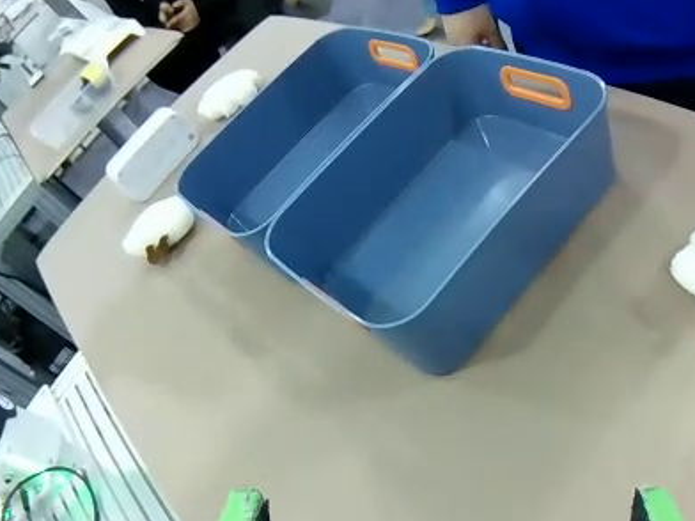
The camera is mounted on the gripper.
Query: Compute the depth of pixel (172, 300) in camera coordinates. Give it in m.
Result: roughly 0.748 m
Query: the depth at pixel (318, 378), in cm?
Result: roughly 56.7 cm
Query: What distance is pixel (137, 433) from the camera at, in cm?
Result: roughly 64.9 cm
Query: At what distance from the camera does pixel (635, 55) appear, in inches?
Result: roughly 24.4 in
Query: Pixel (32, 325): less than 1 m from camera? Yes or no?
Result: no
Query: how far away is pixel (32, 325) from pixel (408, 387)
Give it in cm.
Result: roughly 226.2 cm
